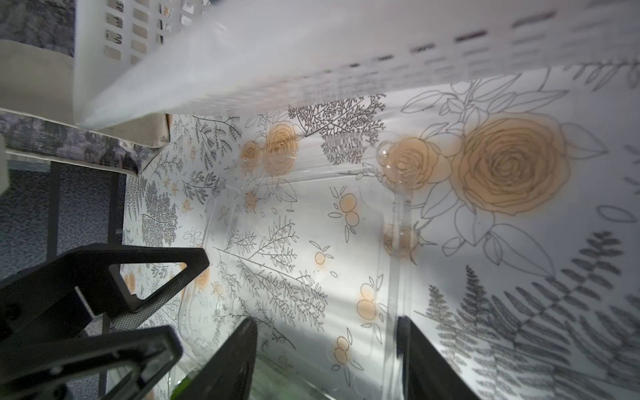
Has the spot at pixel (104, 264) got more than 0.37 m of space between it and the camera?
no
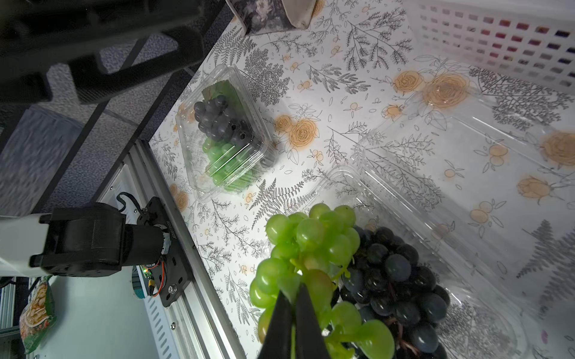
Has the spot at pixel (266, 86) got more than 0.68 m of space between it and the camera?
no
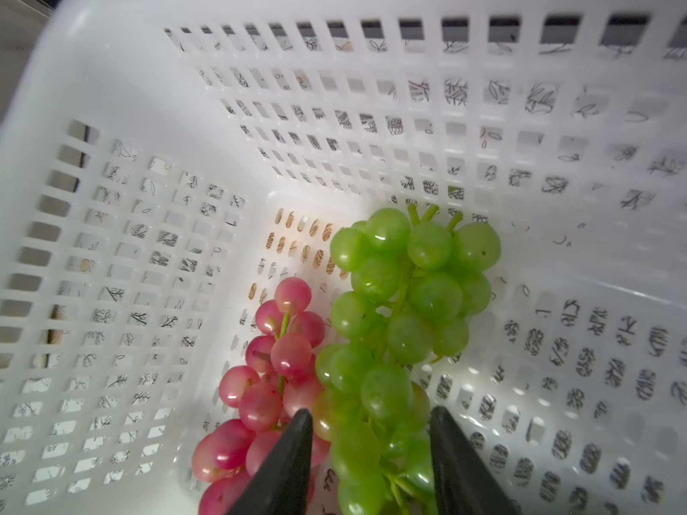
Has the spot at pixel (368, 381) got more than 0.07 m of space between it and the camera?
yes
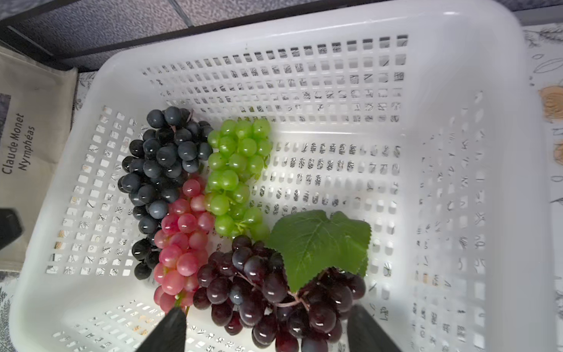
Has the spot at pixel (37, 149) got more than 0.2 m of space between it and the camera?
yes
